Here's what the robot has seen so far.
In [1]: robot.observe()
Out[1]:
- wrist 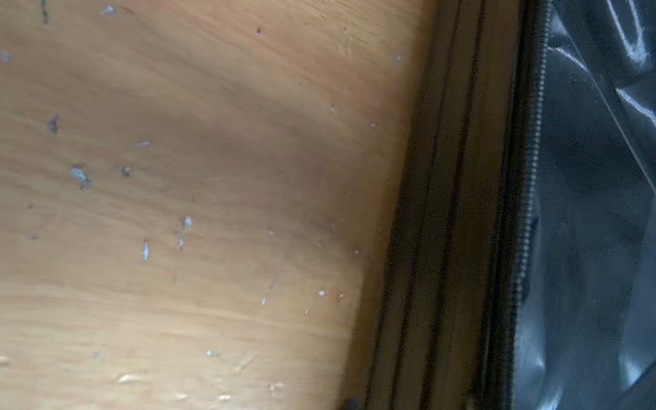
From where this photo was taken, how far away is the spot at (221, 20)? 17.7 cm.
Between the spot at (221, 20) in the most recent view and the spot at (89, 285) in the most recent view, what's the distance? 11.4 cm.
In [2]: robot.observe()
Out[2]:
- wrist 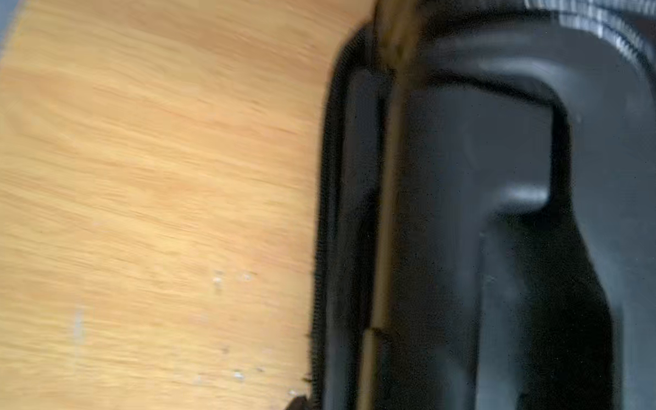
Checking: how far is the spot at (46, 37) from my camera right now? 29.7 cm.
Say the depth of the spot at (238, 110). 29.4 cm.
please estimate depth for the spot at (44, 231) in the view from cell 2 27.8 cm.
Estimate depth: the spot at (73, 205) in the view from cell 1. 15.3 cm.
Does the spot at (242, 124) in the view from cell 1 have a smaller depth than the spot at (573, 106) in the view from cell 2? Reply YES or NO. NO.
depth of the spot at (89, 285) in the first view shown 15.3 cm.
